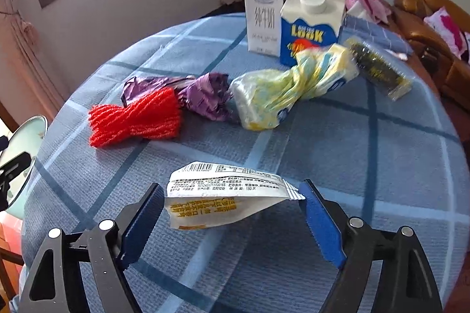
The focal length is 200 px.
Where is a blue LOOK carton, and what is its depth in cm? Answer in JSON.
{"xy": [309, 28], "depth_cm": 19.7}
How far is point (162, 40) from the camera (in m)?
0.34
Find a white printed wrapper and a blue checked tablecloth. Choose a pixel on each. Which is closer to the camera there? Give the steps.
White printed wrapper: pixel (228, 197), depth ≈ 10.9 cm
Blue checked tablecloth: pixel (345, 151), depth ≈ 15.6 cm
Depths: 10.9 < 15.6
Closer: white printed wrapper
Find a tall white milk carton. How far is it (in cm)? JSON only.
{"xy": [262, 8], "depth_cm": 22.2}
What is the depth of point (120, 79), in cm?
27.1
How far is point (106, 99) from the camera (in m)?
0.24
